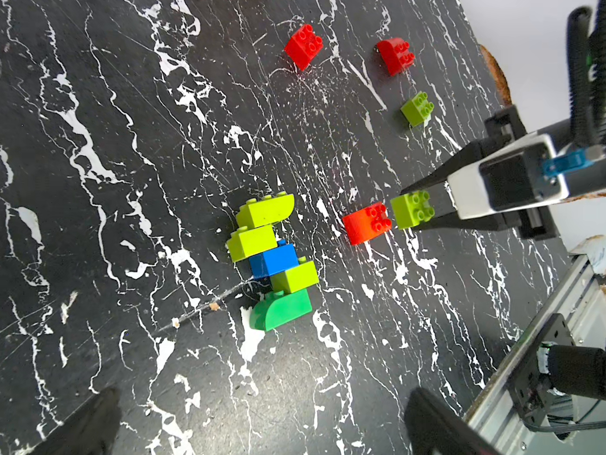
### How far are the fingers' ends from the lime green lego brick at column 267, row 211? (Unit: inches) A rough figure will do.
Around 7 inches, I'd say.

